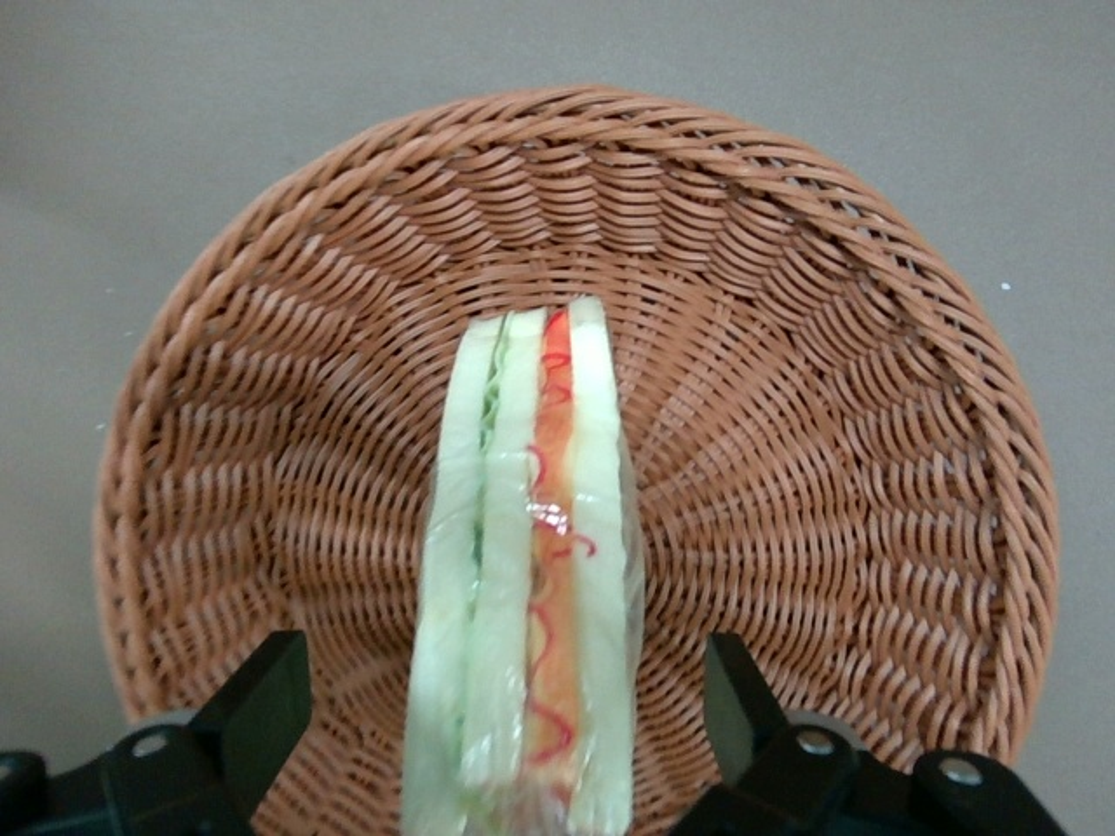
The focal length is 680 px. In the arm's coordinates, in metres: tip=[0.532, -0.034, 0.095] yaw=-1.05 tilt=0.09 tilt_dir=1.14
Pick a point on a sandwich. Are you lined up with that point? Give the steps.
Sandwich: at (528, 593)
Going straight down, the gripper lands at: (512, 643)
Offset right in the picture ≈ 0.005 m
Offset up in the picture ≈ 0.015 m
Picture right, in the arm's axes = (cos(yaw), sin(yaw)) = (cos(-1.05), sin(-1.05)) = (0.498, -0.867)
Picture up, in the arm's axes = (-sin(yaw), cos(yaw)) = (0.867, 0.498)
Move = offset right × picture right + offset up × picture up = 0.005 × (0.498, -0.867) + 0.015 × (0.867, 0.498) = (0.015, 0.003) m
New position = tip + move = (0.532, -0.034) + (0.015, 0.003) = (0.547, -0.031) m
Length of the move = √(0.015² + 0.003²) = 0.015 m
Lined up (within 0.02 m)? 0.015 < 0.02, so yes
